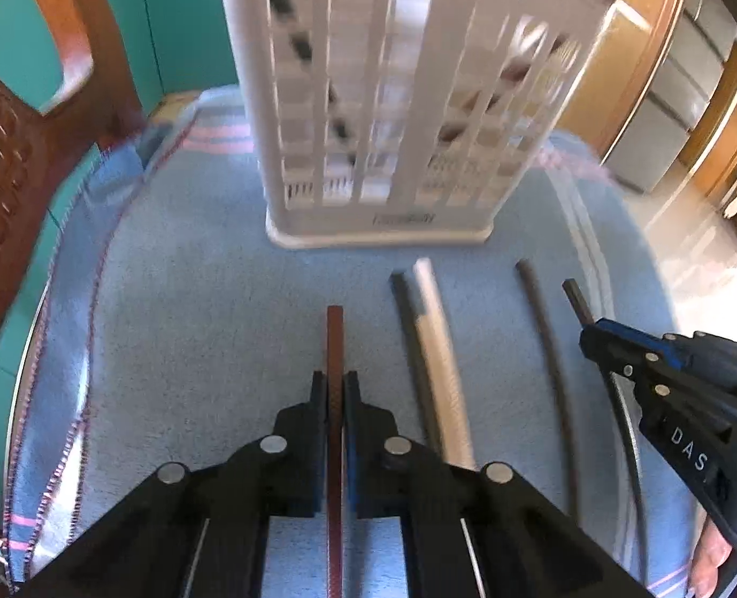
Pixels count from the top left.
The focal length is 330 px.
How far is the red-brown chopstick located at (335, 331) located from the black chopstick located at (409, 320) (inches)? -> 1.4 inches.
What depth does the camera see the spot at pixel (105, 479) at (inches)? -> 3.4 inches.
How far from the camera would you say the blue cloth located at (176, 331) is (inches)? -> 5.0 inches.
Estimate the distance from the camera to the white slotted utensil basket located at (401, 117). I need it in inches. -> 4.1 inches.
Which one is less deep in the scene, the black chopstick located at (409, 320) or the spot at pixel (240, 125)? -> The black chopstick located at (409, 320).
